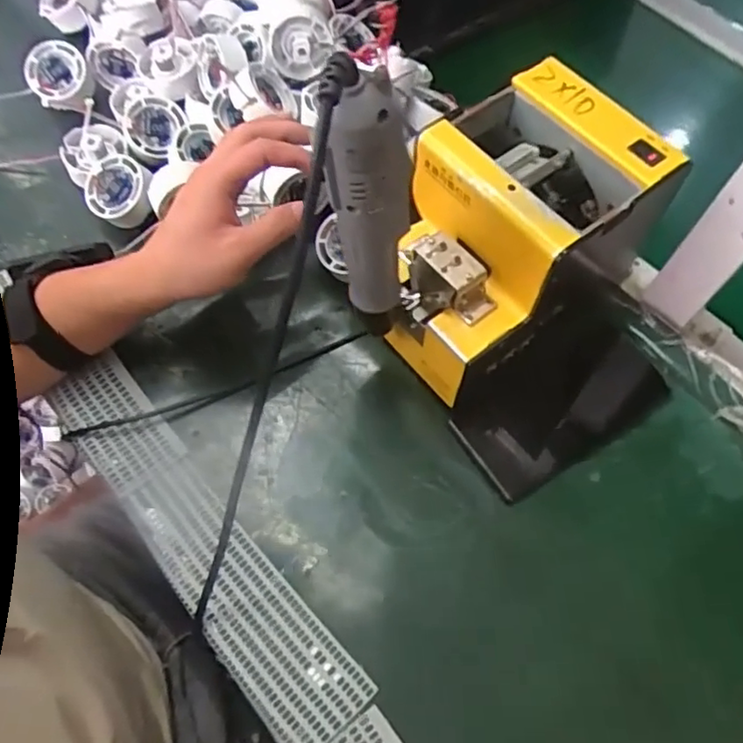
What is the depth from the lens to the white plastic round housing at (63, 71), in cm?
61.0
